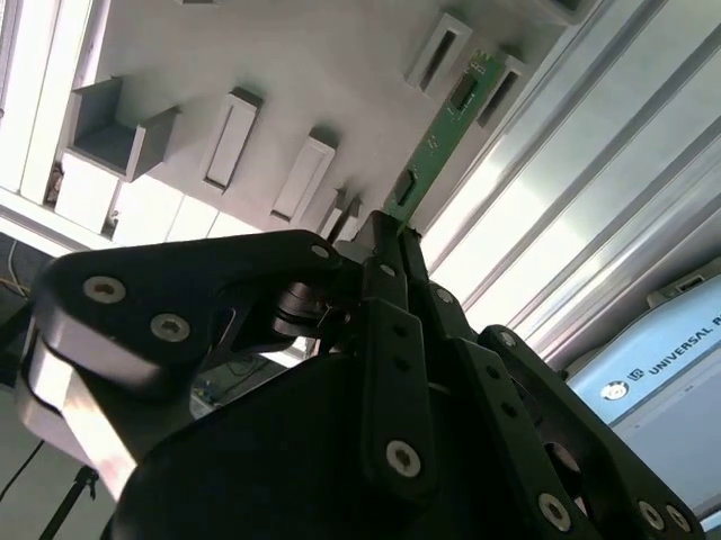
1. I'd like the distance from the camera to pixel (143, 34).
That's 9.1 in.
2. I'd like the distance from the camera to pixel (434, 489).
That's 2.5 in.
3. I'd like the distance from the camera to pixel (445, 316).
That's 4.8 in.
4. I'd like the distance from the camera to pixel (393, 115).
That's 9.7 in.
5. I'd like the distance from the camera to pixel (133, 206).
That's 11.5 in.
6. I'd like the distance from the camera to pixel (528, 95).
That's 9.6 in.
